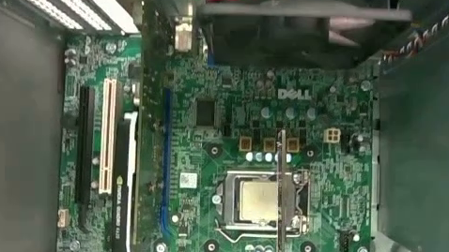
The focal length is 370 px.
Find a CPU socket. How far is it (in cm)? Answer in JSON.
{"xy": [248, 192], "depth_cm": 28.7}
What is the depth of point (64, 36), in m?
0.289
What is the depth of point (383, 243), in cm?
30.5
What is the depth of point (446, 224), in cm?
19.8
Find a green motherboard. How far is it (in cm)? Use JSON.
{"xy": [169, 168], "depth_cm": 29.1}
